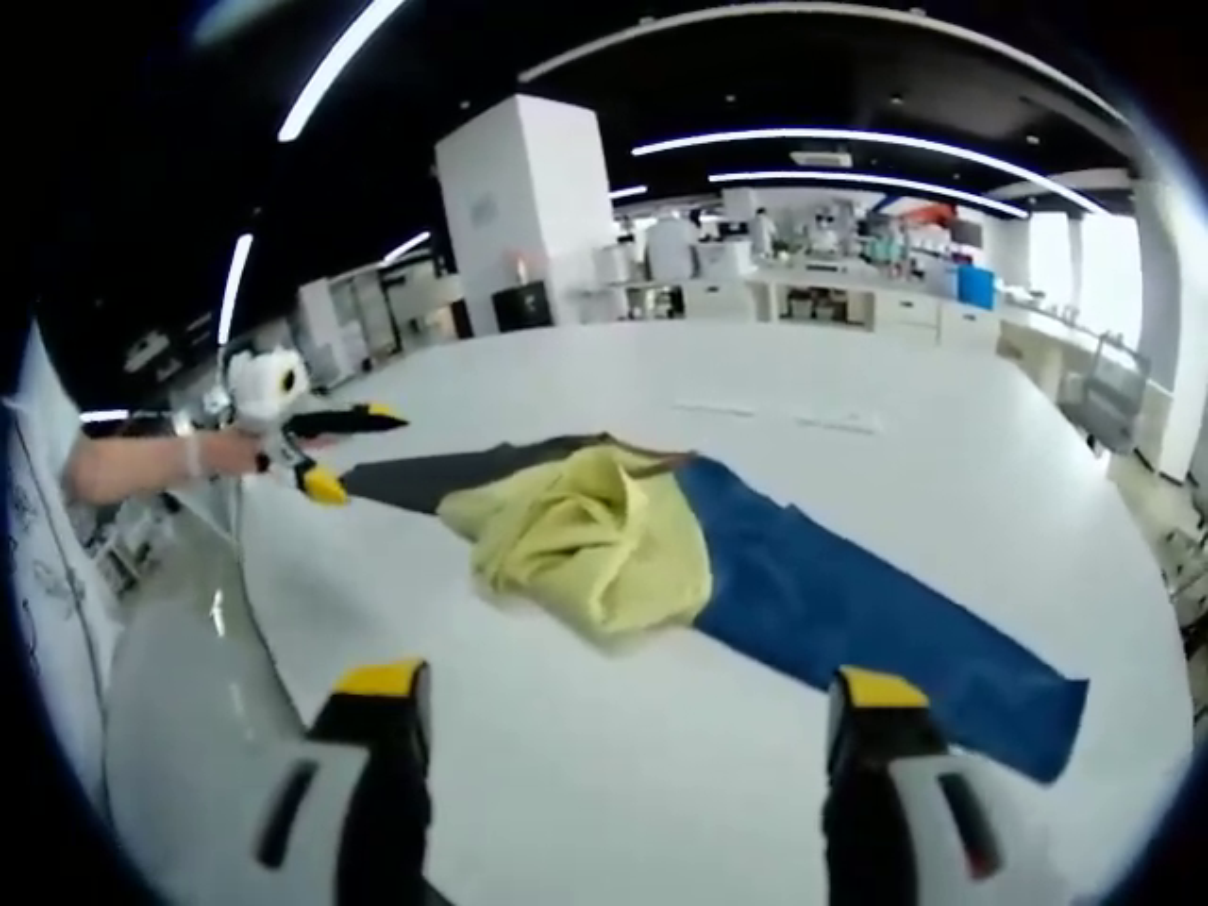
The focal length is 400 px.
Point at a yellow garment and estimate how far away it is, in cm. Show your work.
Location: (597, 542)
Opposite edges: (485, 587), (694, 516)
Apparent size = sqrt((694 - 485)^2 + (587 - 516)^2) = 221 px
Physical size ≈ 18.7 cm
Distance from the camera = focal length * physical size / apparent size = 400 * 18.7 / 221 = 33.8 cm
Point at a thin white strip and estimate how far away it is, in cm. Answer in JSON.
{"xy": [761, 174], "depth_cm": 482.0}
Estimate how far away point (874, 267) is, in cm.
425.9
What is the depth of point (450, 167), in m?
2.22
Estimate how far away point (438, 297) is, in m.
5.27
